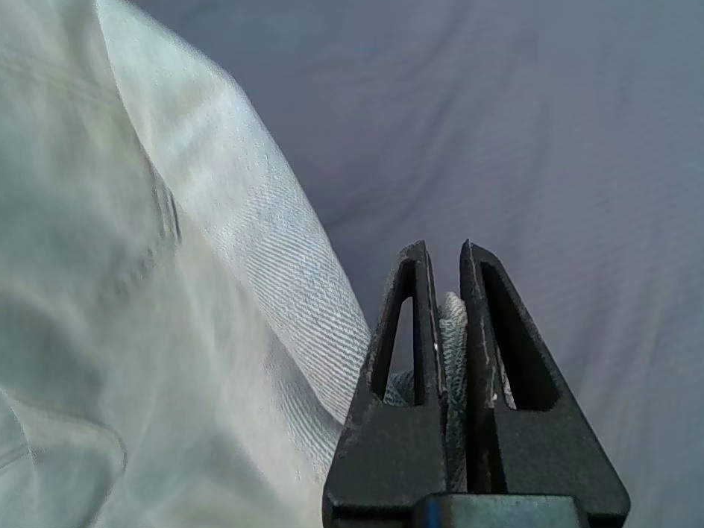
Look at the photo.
Question: Does the point at (x=682, y=403) appear deeper in the image than the point at (x=347, y=165)?
Answer: no

Question: which is deeper the point at (x=655, y=197) or the point at (x=354, y=58)
Answer: point at (x=354, y=58)

Question: Compare the point at (x=696, y=324) with the point at (x=322, y=48): which one is closer to the camera?
Answer: point at (x=696, y=324)

Question: Is the separation between the point at (x=655, y=403) and the camera under 600 millimetres?
Answer: yes

Question: I need the actual distance from the point at (x=696, y=324) to the point at (x=655, y=403), not the on-screen one. Use mm. Leave out the unit.
Answer: 58

